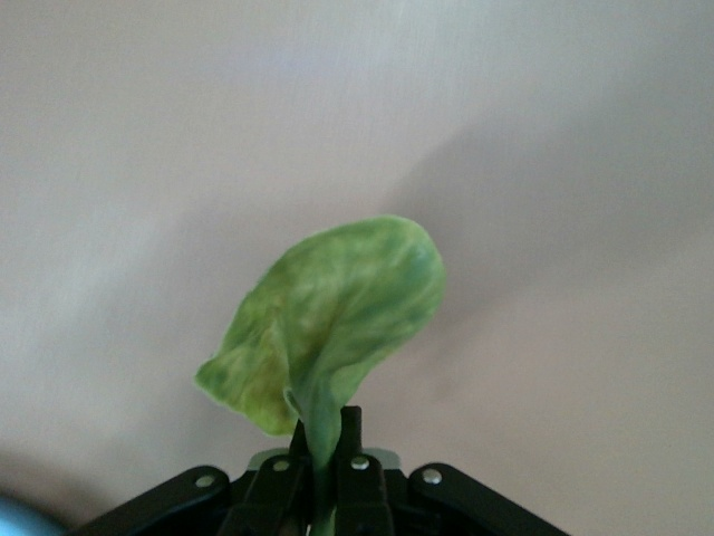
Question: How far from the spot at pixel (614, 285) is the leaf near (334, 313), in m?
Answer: Around 0.156 metres, point to point.

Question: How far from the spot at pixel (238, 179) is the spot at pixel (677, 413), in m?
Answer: Around 0.265 metres, point to point.

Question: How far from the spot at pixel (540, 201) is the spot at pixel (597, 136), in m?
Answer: Around 0.037 metres, point to point.

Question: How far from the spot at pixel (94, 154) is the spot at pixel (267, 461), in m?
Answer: Around 0.160 metres, point to point.

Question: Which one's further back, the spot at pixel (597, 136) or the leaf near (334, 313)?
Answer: The spot at pixel (597, 136) is further away.

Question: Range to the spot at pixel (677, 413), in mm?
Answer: 237 millimetres or so.

